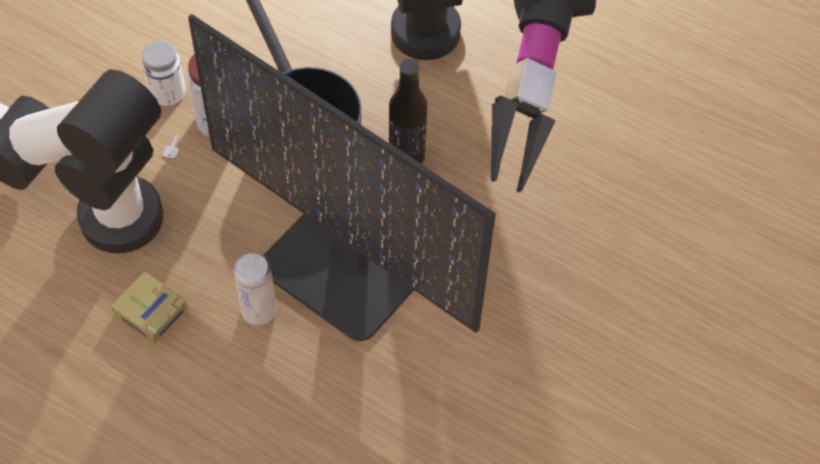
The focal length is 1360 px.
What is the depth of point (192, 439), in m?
1.951
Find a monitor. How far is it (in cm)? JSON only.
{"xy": [343, 198], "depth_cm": 190.7}
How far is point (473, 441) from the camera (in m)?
1.958
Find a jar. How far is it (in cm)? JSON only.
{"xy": [163, 72], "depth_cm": 218.4}
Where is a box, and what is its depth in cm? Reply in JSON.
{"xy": [149, 307], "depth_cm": 202.9}
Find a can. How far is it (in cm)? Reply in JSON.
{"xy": [255, 288], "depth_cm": 194.8}
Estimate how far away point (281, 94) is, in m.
1.804
